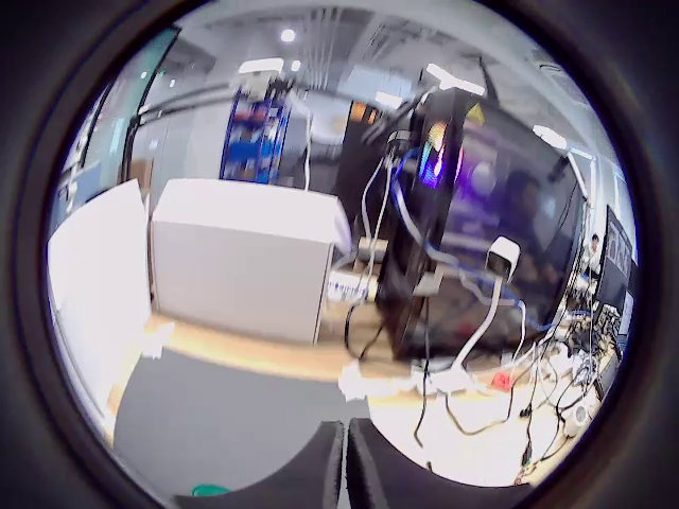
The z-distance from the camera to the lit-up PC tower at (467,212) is 1.4 ft.
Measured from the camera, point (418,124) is 1.6 ft away.
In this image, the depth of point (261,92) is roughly 1.2 ft.
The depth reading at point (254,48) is 9.6 ft.
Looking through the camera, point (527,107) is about 7.8 ft away.
